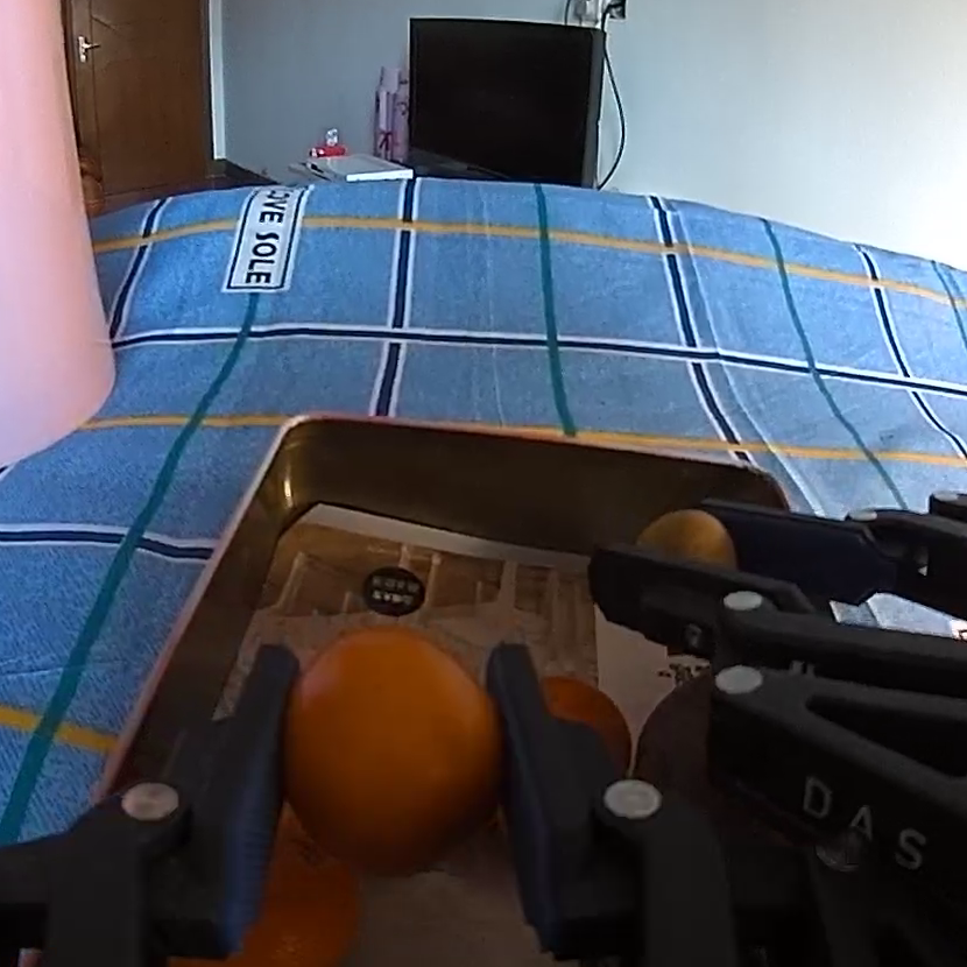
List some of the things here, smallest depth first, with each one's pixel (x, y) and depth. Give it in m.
1. metal tray: [569, 495], 0.213 m
2. black television: [492, 99], 1.653 m

